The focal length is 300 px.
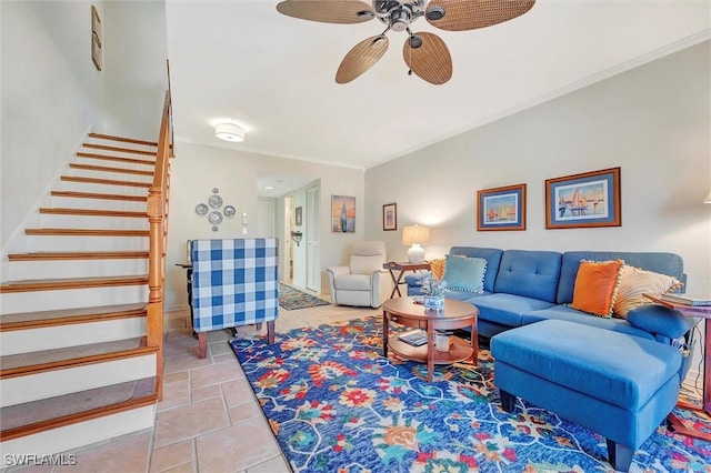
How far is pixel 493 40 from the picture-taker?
2.11 meters

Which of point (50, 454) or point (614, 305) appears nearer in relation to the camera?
point (50, 454)

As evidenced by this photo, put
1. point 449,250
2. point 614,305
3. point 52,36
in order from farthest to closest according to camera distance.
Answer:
point 449,250 → point 52,36 → point 614,305

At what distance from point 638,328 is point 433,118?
2.74 meters

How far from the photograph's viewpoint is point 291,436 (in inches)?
60.6

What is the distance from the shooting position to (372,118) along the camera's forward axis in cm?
352

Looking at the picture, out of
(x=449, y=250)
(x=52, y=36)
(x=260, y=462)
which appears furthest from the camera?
(x=449, y=250)

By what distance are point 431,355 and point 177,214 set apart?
12.8 ft

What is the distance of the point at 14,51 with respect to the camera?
203 cm

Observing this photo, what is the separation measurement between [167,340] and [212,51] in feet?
8.78

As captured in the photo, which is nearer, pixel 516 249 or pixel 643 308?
pixel 643 308

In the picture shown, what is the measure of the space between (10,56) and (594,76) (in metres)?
4.50

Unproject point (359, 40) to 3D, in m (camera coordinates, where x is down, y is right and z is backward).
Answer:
(-1.42, 0.03, -2.14)

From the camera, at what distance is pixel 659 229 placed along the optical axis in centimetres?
233

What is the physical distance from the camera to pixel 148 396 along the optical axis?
1642 millimetres

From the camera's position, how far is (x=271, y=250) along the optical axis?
9.12ft

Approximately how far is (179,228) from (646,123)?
527 centimetres

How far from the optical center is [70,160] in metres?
3.04

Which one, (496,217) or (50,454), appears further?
(496,217)

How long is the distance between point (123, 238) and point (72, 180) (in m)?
0.91

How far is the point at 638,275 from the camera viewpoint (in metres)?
2.13

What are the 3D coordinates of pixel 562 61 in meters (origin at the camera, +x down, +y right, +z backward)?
(-1.43, 1.69, -2.41)

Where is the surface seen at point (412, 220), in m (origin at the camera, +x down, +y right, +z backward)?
(-0.26, 0.91, -4.70)
